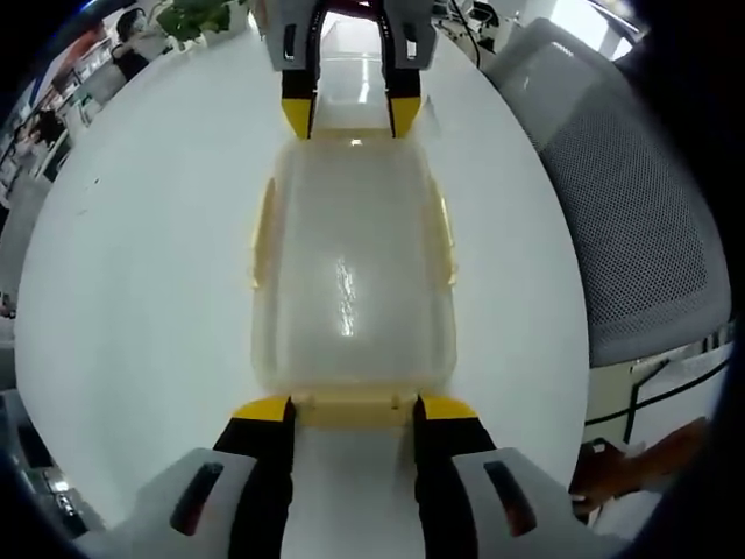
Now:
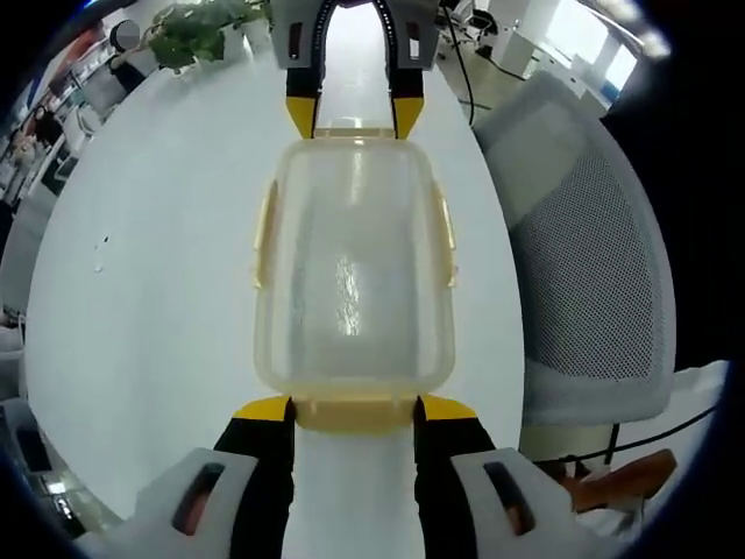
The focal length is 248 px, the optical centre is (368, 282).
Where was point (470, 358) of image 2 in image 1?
[523, 251]
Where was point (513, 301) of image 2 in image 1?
[554, 200]
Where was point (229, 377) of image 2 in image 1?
[195, 280]
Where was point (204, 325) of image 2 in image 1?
[179, 223]
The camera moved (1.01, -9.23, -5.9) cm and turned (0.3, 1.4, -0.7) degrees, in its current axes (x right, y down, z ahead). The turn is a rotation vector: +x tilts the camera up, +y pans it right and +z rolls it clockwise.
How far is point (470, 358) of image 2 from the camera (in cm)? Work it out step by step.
Match in image 1: (523, 251)
Lens distortion: too large to triangulate
Estimated depth ≈ 21.3 cm
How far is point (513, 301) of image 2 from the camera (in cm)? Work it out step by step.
Match in image 1: (554, 200)
Lens distortion: too large to triangulate
Estimated depth ≈ 23.2 cm
